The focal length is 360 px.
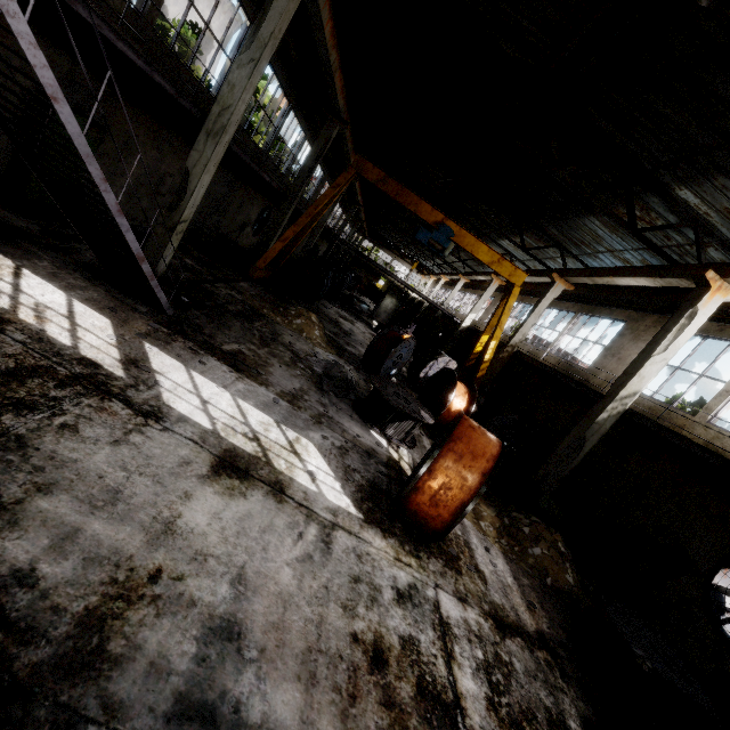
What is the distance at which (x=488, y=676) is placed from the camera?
4387mm

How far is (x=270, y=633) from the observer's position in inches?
130

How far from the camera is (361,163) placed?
1587 cm

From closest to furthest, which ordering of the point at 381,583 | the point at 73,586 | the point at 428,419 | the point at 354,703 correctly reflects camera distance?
the point at 73,586, the point at 354,703, the point at 381,583, the point at 428,419

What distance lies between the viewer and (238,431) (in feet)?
18.7

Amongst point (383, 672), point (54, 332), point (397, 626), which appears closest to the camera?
point (383, 672)

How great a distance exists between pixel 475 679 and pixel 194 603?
11.0 ft

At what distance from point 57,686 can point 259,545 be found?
1949mm

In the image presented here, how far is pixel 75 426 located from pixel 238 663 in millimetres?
2972

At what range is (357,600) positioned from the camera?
4219mm

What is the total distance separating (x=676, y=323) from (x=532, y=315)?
7917mm

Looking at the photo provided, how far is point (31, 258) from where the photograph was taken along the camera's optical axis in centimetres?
658

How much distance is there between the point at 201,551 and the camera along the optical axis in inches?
142

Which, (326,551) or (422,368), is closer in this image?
(326,551)

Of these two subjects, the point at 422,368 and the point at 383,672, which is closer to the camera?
the point at 383,672

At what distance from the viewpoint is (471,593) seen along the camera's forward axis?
5.63 m

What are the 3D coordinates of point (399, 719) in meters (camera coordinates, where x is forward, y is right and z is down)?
(3.33, 0.32, 3.23)

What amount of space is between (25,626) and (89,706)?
2.22 ft

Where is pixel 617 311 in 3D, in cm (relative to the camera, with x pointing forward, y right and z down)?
(1681, 1164, -244)

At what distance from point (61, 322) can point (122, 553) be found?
4.07m

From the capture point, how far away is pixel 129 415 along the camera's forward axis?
15.2 feet

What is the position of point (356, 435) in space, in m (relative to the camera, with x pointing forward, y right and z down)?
(8.27, -0.19, 1.59)

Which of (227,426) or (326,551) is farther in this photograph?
(227,426)
